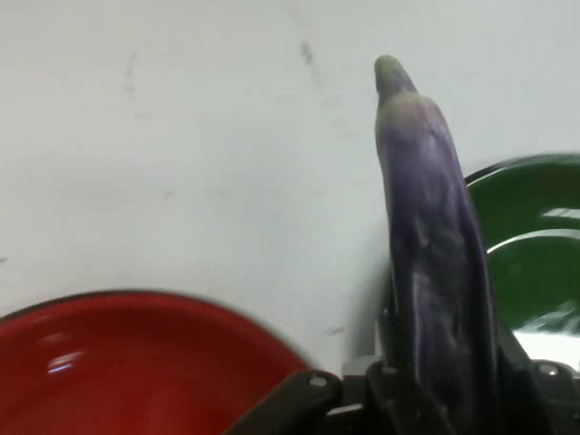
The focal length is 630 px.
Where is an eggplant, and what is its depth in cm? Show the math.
Position in the image: (437, 278)
Edge pixels: (391, 256), (483, 248)
Size in pixels = sqrt((483 - 391)^2 + (256 - 248)^2) = 92 px
True size: about 2.4 cm
Distance = focal length * true size / size in pixels = 630 * 2.4 / 92 = 16.4 cm
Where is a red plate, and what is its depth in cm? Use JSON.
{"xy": [138, 373], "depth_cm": 31.5}
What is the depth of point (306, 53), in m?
0.431
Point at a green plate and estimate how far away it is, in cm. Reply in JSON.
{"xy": [547, 206], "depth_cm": 37.1}
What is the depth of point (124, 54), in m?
0.421
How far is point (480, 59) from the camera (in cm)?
43.7
